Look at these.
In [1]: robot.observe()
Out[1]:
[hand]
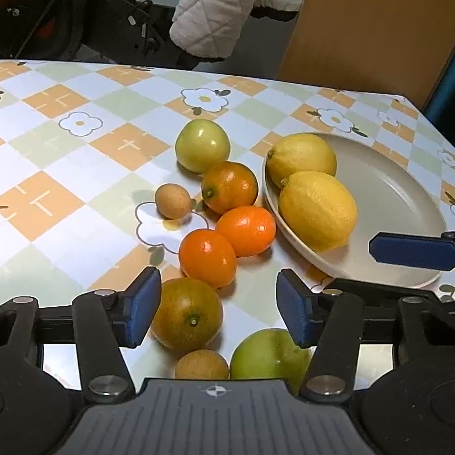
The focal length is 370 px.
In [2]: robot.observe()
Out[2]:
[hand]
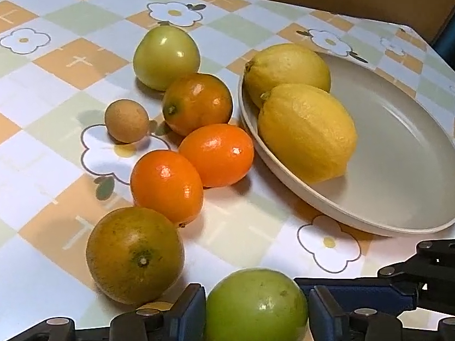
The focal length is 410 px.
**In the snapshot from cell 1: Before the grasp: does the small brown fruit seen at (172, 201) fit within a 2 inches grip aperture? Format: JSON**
{"value": true}

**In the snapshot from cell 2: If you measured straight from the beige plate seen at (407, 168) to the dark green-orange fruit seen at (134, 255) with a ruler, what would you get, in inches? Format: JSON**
{"value_in": 9}

